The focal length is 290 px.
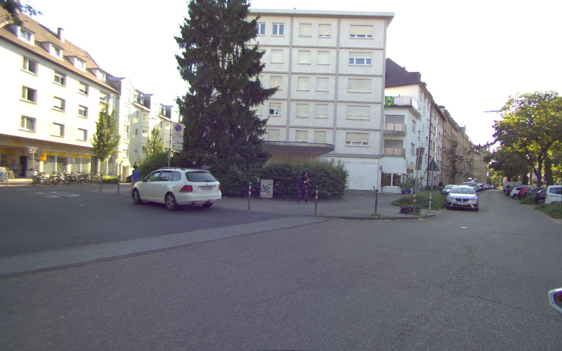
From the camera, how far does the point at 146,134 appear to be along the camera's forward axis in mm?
44054

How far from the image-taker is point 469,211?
15418 millimetres

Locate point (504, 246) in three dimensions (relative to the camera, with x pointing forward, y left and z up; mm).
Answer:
(6531, -5018, -1492)

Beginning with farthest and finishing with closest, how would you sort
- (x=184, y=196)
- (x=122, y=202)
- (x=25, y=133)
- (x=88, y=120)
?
(x=88, y=120)
(x=25, y=133)
(x=122, y=202)
(x=184, y=196)

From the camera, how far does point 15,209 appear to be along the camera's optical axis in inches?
356

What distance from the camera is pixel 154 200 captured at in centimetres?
1199

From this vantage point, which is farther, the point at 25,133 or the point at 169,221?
the point at 25,133

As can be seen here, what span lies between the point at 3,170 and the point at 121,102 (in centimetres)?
2051

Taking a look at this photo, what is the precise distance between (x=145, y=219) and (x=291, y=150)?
24.0 m

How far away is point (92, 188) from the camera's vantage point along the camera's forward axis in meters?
18.6

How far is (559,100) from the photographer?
31.2m

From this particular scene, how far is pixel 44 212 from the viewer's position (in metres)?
8.58

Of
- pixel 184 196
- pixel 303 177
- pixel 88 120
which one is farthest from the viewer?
pixel 88 120

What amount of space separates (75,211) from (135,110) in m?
45.3

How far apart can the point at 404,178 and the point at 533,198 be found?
49.4ft

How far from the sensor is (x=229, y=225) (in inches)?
312

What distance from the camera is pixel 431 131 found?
5447 centimetres

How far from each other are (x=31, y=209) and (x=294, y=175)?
1179 centimetres

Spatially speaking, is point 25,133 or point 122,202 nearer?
point 122,202

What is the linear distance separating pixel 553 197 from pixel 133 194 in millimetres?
23722

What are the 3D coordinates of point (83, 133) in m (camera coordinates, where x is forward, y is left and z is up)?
(36.54, 25.32, 5.33)

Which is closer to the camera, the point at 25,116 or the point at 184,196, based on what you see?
the point at 184,196

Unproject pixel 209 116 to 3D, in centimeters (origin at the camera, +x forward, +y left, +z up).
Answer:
(1649, 422, 338)
